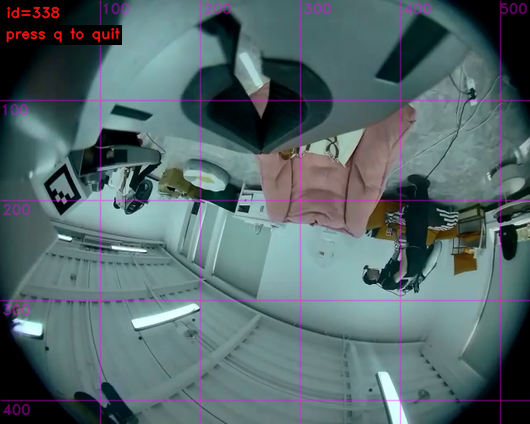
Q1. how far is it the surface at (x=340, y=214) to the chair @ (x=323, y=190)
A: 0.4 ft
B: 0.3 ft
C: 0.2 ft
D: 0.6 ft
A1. D

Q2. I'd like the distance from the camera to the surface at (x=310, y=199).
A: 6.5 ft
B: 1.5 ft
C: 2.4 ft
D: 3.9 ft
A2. C

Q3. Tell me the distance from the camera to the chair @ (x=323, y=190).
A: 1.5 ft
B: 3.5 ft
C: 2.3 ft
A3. C

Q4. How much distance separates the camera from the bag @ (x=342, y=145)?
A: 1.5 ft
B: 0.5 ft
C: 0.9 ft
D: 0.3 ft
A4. A

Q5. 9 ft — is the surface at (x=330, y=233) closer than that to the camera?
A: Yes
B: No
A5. A

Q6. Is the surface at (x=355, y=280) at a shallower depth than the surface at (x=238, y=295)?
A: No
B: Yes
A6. B

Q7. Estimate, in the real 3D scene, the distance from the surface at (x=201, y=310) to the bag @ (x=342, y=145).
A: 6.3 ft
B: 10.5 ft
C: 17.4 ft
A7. B

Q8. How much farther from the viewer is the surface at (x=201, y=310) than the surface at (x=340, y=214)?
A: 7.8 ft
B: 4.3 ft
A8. B

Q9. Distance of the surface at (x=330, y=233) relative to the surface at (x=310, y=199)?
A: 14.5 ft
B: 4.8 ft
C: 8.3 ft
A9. B

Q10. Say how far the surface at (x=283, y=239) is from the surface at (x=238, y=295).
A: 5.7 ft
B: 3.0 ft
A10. A

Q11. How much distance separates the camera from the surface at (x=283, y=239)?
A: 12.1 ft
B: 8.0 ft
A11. B

